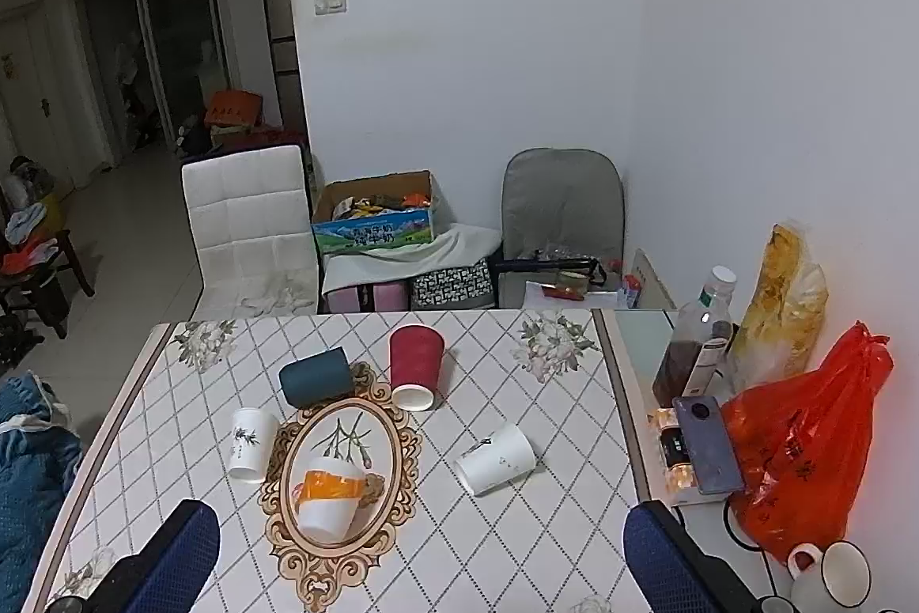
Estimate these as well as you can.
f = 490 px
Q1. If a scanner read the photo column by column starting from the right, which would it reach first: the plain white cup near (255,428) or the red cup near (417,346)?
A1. the red cup

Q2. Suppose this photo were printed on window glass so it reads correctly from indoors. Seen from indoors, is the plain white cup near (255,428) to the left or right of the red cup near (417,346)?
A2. left

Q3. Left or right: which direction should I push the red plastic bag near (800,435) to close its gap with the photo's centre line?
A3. left

